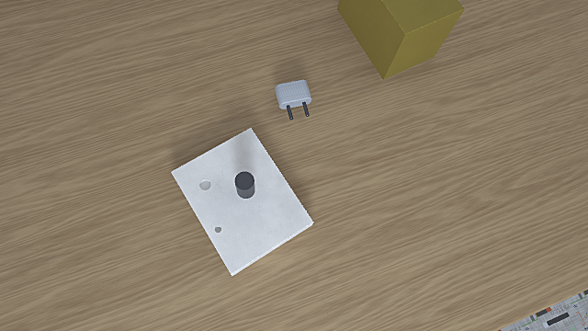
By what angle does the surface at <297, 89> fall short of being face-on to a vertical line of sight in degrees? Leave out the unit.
0
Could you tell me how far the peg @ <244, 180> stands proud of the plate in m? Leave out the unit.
0.032
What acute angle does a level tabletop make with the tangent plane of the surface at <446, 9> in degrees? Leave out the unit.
0
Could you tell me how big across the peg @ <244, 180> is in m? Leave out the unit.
0.019
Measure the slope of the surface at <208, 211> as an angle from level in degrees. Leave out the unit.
0
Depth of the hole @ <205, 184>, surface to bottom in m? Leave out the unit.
0.004
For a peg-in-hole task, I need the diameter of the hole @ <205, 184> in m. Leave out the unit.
0.012
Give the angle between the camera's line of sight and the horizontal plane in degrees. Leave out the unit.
70
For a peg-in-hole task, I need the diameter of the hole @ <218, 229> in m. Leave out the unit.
0.007
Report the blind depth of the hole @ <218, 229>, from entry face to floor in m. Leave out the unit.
0.004
